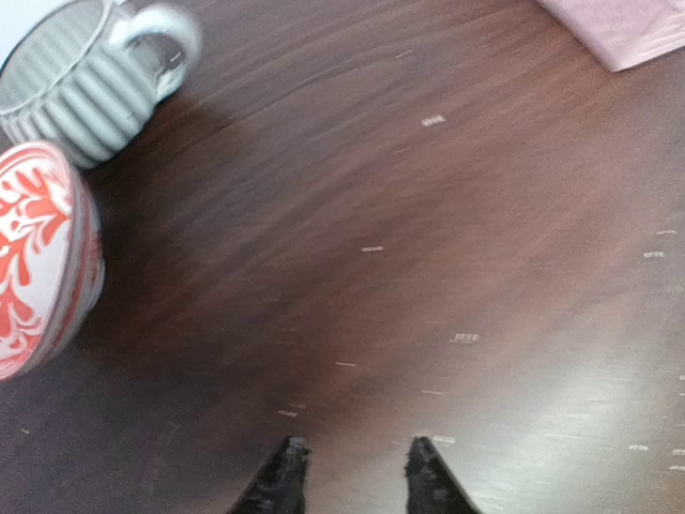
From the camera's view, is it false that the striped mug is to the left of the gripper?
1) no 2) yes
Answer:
1
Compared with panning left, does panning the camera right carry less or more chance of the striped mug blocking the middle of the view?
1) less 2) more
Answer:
1
